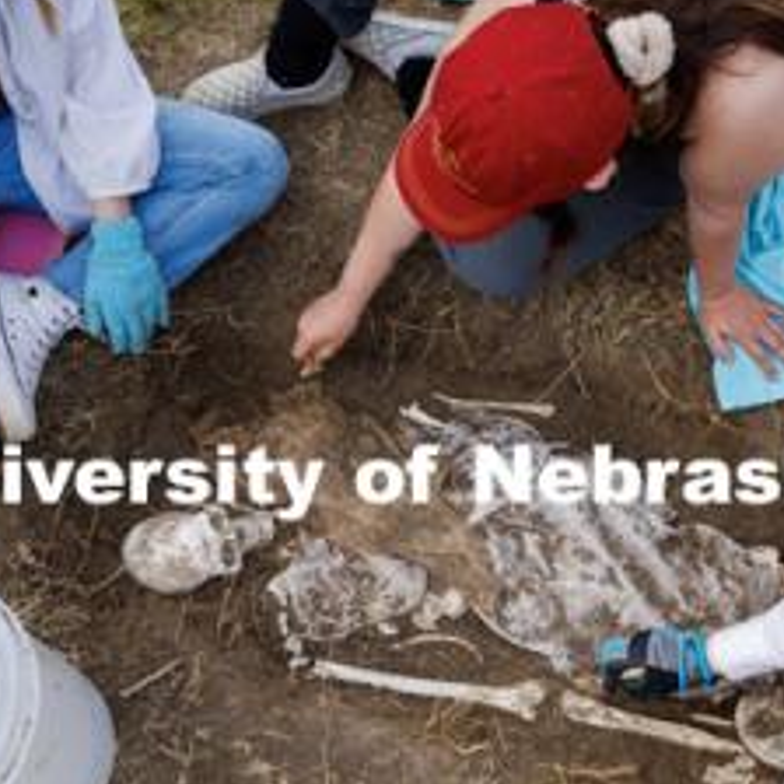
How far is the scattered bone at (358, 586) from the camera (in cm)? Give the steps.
Endpoints: (266, 592), (430, 592)
Physical size: about 35.3 cm
Size in pixels = 430 - 266 = 164 px
Focal length: about 1180 px
Depth = focal length * physical size / size in pixels = 1180 * 35.3 / 164 = 254.0 cm
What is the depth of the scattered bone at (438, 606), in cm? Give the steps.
Endpoints: (411, 611), (467, 611)
Physical size: about 12.2 cm
Size in pixels = 467 - 411 = 56 px
Depth = focal length * physical size / size in pixels = 1180 * 12.2 / 56 = 257.1 cm
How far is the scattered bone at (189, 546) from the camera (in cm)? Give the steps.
Endpoints: (120, 552), (274, 538)
Physical size: about 32.8 cm
Size in pixels = sqrt((274 - 120)^2 + (552 - 538)^2) = 155 px
Depth = focal length * physical size / size in pixels = 1180 * 32.8 / 155 = 249.7 cm
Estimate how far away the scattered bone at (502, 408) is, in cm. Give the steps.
Endpoints: (434, 401), (556, 410)
Physical size: about 28.7 cm
Size in pixels = sqrt((556 - 434)^2 + (410 - 401)^2) = 122 px
Depth = focal length * physical size / size in pixels = 1180 * 28.7 / 122 = 277.6 cm
